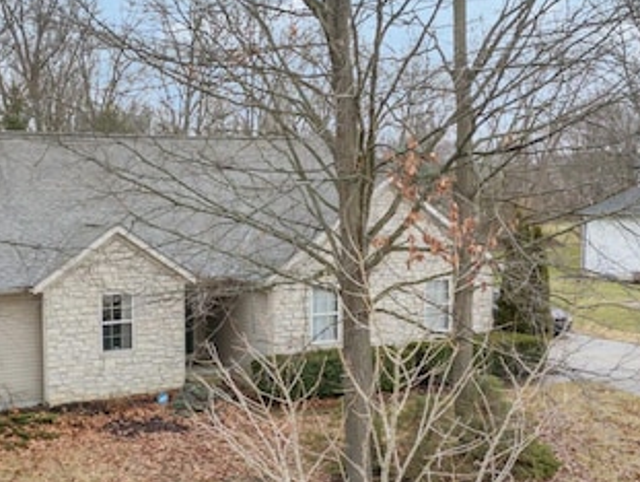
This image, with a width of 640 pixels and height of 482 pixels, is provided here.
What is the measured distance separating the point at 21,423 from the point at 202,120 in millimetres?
6825

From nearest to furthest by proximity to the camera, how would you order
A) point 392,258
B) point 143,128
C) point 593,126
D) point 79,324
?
point 593,126 < point 79,324 < point 392,258 < point 143,128

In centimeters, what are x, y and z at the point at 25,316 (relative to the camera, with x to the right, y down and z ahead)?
(-587, 149, 1498)

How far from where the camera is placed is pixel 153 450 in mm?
12576

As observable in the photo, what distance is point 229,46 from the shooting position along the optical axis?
8.57m

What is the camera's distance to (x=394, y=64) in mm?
8765

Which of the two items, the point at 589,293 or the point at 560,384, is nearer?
the point at 589,293

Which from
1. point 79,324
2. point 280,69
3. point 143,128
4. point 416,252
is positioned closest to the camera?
point 416,252

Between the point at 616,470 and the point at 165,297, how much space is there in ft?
24.1

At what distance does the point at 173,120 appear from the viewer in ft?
36.8

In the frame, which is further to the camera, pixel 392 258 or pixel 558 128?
pixel 392 258

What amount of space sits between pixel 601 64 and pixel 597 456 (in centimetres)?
683

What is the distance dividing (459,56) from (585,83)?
4.84 feet

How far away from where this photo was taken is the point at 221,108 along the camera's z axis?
9.99m

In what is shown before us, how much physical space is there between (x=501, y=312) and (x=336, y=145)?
10.3m

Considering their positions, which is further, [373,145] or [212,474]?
[212,474]

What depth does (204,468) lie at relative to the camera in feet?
38.4

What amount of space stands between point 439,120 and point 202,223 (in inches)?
365

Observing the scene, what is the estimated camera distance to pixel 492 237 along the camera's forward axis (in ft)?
24.0

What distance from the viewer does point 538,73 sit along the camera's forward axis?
8802 millimetres

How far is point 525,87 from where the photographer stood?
906 cm

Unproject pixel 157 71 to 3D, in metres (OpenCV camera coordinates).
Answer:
(-1.79, -1.86, 8.51)

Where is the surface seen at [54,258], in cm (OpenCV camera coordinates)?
(-534, 35, 1522)
